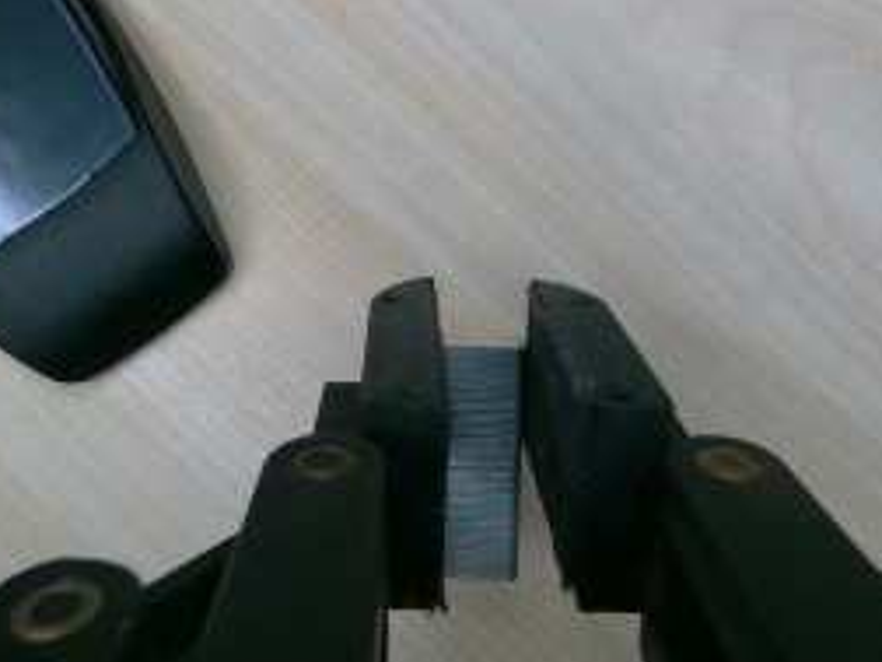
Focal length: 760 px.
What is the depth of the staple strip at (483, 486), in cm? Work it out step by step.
Real size ≈ 3.0 cm
Endpoints: (483, 348), (483, 579)
Size in the image = 579 - 348 = 231 px
Distance = focal length · real size / size in the image = 760 · 3.0 / 231 = 9.9 cm
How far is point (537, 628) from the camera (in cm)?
13.2
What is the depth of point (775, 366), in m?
0.130
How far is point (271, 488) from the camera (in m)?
0.068
